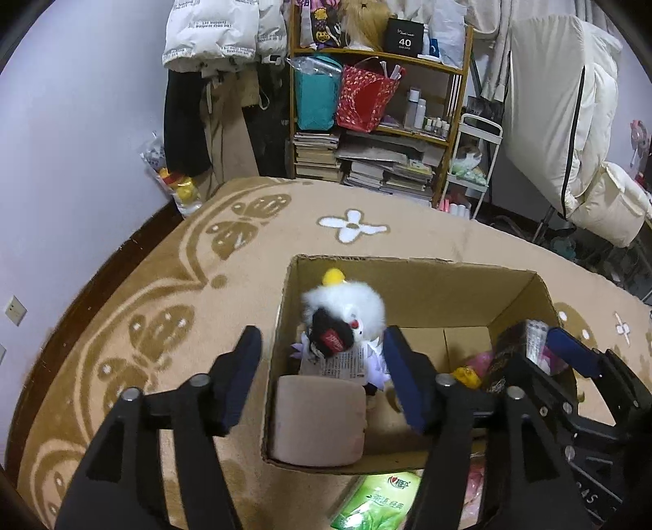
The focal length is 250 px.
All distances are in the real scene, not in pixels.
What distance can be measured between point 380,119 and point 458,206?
1.822ft

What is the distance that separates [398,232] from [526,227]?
4.468ft

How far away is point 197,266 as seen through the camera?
344mm

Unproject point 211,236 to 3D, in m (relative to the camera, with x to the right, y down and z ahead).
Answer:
(-0.188, -0.050, 0.396)

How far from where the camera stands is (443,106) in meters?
0.920

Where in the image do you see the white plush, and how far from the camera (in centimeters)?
[346,306], 17.5 centimeters

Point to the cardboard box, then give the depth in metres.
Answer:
[412, 281], 0.203 metres

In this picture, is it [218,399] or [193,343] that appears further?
[193,343]

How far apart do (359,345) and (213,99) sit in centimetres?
101.1

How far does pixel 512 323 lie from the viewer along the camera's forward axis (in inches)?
8.59

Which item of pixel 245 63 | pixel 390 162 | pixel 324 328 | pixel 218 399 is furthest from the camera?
pixel 390 162

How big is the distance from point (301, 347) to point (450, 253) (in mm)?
299

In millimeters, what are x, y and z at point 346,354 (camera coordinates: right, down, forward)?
(19, 68, 184)

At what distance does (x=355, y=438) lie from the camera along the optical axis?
111mm

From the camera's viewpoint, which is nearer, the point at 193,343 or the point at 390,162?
the point at 193,343

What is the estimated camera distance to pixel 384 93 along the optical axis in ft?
2.439

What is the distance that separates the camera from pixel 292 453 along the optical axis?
101 mm

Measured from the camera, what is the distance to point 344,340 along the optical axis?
0.562 feet

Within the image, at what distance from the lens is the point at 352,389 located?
0.416 ft
